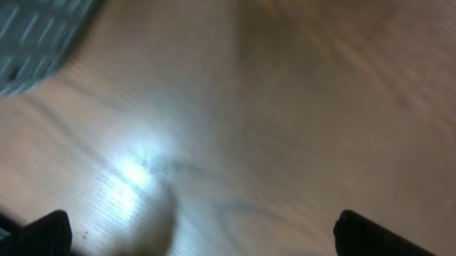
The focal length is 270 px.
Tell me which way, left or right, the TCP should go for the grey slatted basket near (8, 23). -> My answer: left.
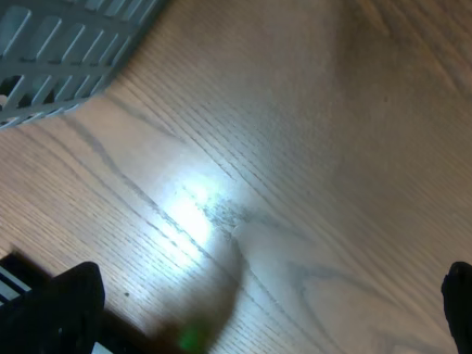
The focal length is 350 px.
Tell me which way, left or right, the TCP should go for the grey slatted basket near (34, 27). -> My answer: left.
